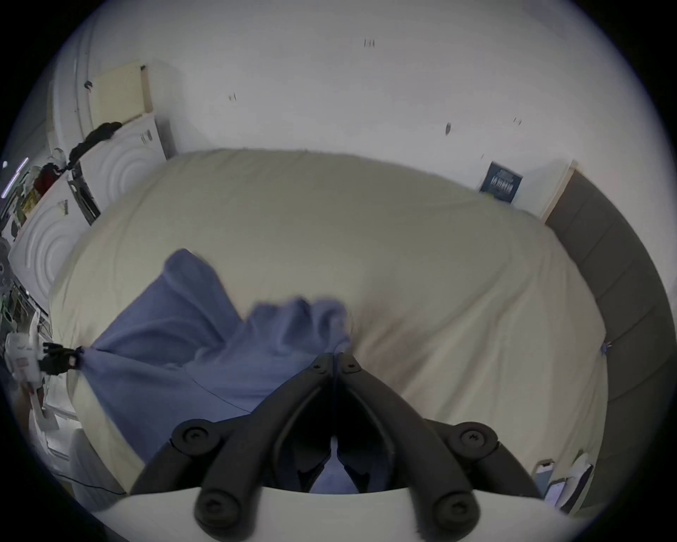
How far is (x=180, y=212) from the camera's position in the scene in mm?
427

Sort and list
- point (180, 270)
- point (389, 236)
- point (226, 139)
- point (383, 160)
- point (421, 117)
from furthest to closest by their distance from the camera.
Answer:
point (226, 139) → point (383, 160) → point (421, 117) → point (389, 236) → point (180, 270)

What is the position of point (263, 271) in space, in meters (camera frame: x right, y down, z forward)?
(-0.128, 0.001, 0.323)

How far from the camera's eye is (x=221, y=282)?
0.998 feet

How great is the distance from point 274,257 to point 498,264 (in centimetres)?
47.3

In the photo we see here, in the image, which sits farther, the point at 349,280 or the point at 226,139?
the point at 226,139

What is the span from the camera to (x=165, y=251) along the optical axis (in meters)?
0.341

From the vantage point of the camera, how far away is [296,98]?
634mm

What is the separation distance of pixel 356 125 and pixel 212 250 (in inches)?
28.36

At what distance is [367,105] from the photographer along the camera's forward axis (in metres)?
0.602

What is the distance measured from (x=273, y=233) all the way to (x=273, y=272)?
101mm

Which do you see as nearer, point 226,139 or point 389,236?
point 389,236

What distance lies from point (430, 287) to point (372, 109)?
2.369 feet

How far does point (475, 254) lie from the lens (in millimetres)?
374

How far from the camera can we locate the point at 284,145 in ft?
2.654

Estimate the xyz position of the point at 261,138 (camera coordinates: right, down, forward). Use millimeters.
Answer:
(-380, -655, 803)

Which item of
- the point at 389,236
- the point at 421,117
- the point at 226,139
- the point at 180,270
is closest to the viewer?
the point at 180,270

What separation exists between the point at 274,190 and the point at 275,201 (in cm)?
5.6

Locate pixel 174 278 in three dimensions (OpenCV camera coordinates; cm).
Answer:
(-27.0, 1.2, 25.6)

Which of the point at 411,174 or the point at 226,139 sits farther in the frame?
the point at 226,139

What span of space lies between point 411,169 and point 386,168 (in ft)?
0.371

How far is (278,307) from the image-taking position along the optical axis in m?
0.281

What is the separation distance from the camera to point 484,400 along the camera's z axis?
197 millimetres
